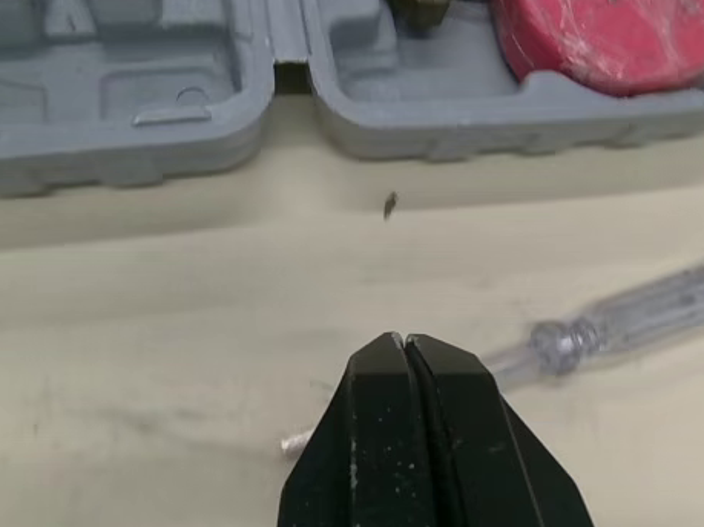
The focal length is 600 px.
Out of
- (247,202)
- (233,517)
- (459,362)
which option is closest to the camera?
(459,362)

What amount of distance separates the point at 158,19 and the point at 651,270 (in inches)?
5.32

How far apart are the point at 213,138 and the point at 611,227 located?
0.333ft

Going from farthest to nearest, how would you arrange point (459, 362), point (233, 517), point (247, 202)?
point (247, 202), point (233, 517), point (459, 362)

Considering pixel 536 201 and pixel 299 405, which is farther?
pixel 536 201

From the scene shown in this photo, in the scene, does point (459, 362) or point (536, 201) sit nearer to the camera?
point (459, 362)

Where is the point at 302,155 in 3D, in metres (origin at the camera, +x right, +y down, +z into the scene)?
(-0.012, -0.027, 0.152)

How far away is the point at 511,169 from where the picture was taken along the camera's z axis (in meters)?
0.16

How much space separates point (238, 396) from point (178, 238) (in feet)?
0.13

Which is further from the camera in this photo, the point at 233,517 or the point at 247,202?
the point at 247,202

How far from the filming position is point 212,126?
0.12 m

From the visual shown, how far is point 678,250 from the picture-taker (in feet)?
0.51

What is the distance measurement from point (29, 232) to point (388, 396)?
0.345 ft

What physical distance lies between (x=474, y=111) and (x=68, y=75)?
9.5 centimetres

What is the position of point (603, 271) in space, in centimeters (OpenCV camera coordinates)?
(6.4, 0.2, 15.1)

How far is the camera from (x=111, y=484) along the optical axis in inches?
4.88

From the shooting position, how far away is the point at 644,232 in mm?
156

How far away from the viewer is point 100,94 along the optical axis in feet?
0.47

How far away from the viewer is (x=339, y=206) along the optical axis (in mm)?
149

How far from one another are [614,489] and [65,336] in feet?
0.42

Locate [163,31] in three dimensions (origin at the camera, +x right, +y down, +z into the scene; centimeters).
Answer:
(-4.4, -5.4, 14.5)

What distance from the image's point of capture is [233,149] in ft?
0.43

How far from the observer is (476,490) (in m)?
0.06
